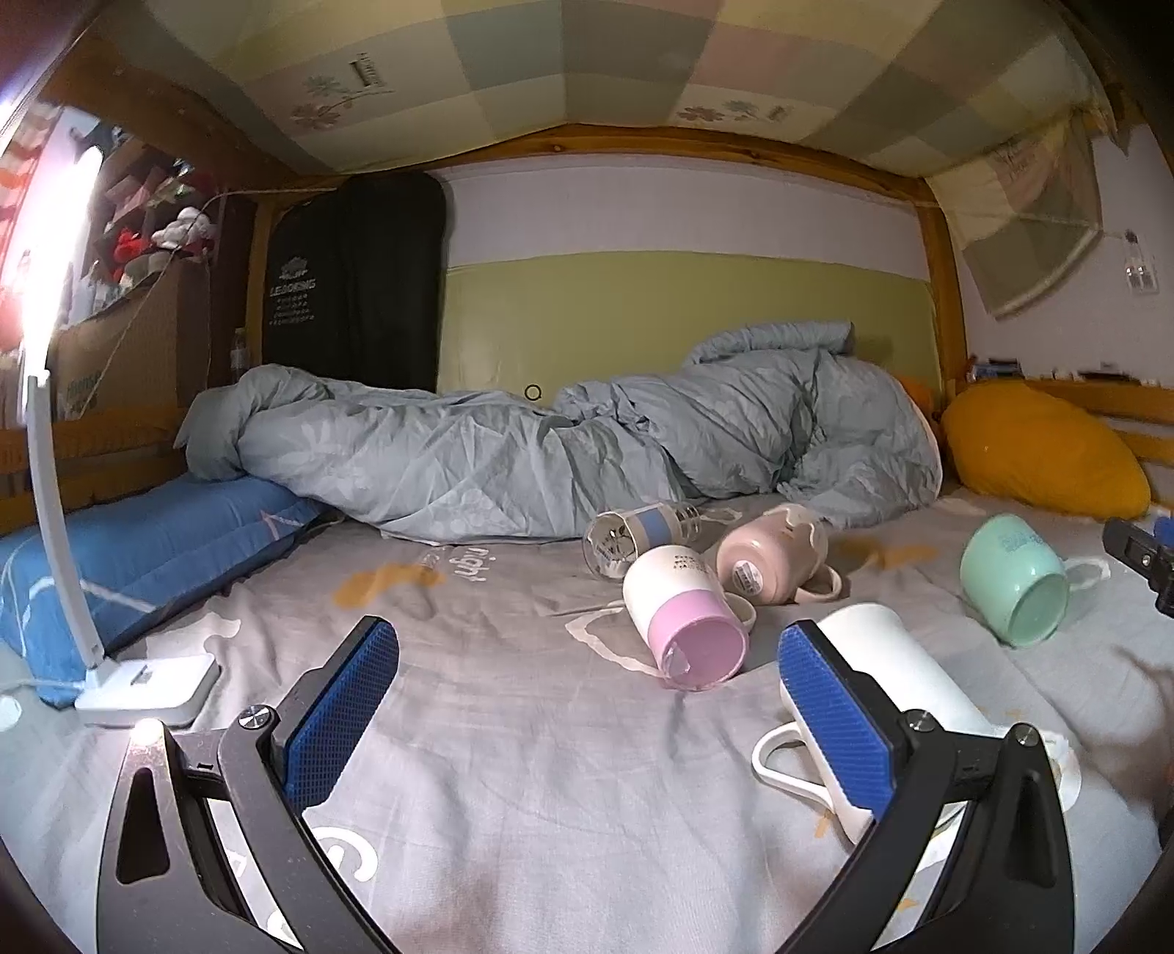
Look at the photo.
**Which side of the white cup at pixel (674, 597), left or right from the camera's view, is nearer to the white mug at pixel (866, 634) for a hand to reach in?
A) left B) right**
B

**If you numbered the white mug and the white cup from right to left, which would get number 1: the white cup or the white mug?
A) the white cup B) the white mug**
B

**Would it be a mistake to say the white mug is farther from the camera than the white cup?
A) no B) yes**
B

